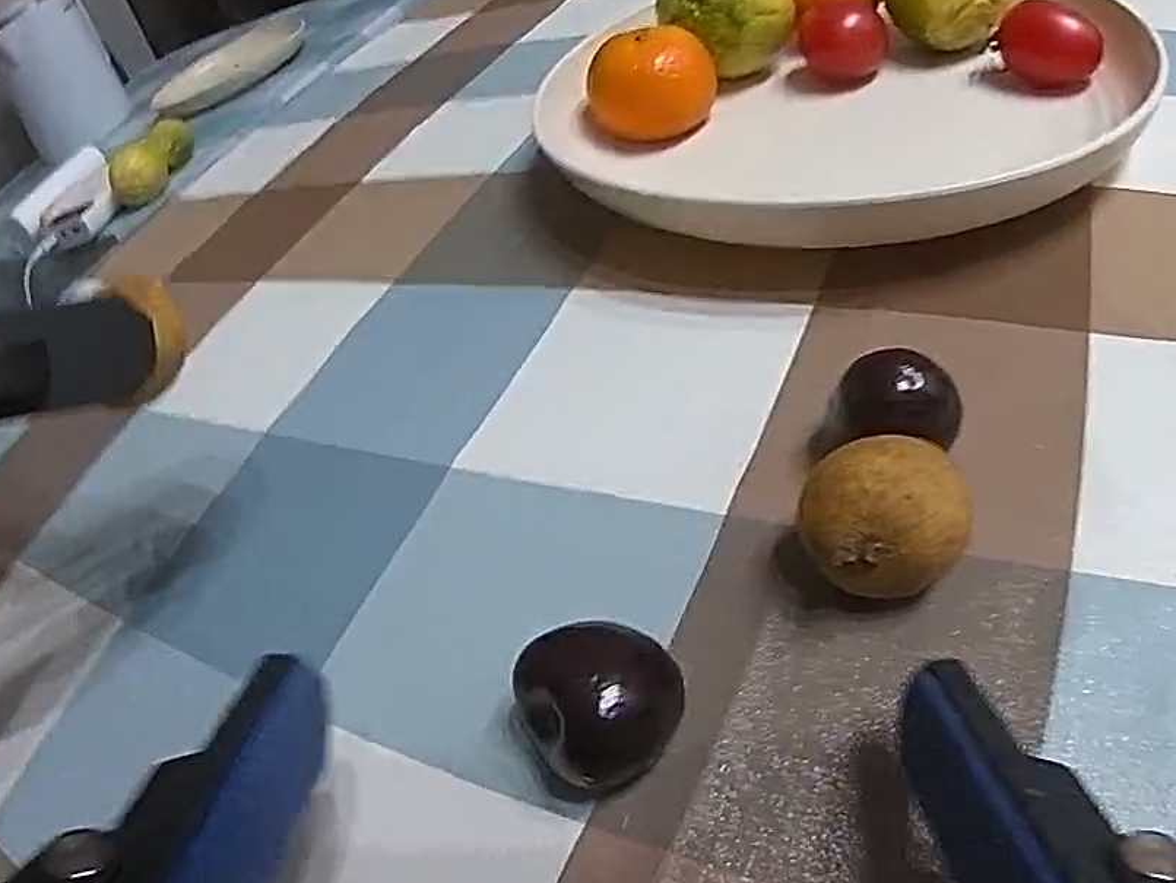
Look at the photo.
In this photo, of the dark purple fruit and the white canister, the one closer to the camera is the dark purple fruit.
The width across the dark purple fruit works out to 1 inch.
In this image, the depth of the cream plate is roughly 8 inches.
